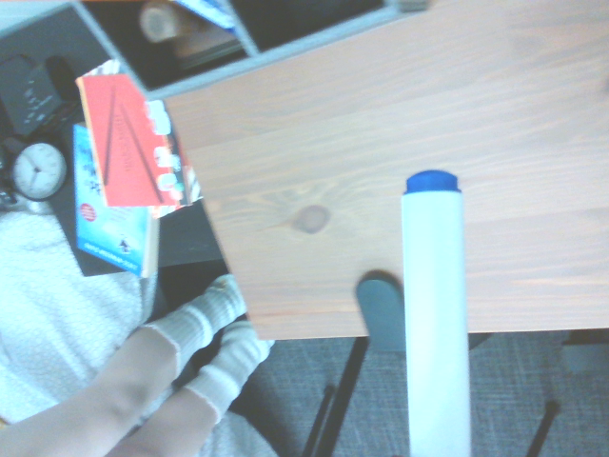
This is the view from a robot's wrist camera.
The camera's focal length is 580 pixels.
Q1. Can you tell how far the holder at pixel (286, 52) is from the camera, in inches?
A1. 13.7 in.

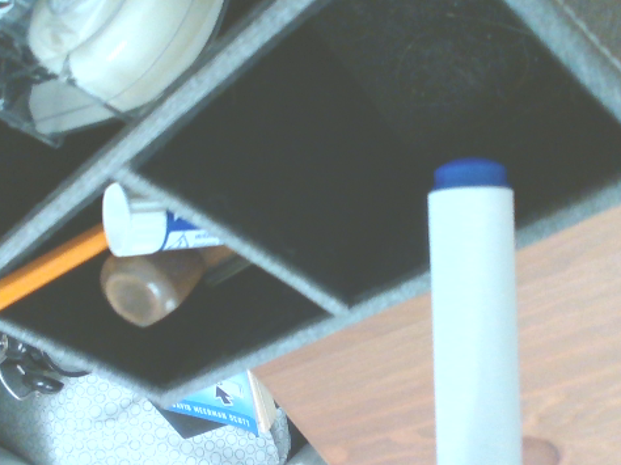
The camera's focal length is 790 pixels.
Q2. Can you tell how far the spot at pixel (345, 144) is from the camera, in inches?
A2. 9.3 in.

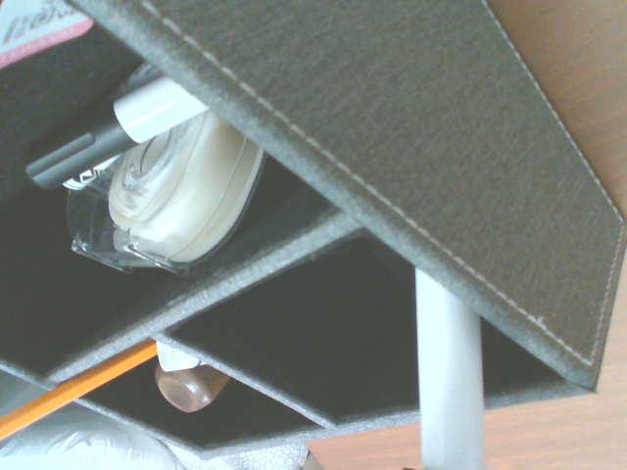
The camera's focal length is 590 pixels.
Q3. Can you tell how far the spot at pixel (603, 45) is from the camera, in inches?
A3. 6.3 in.

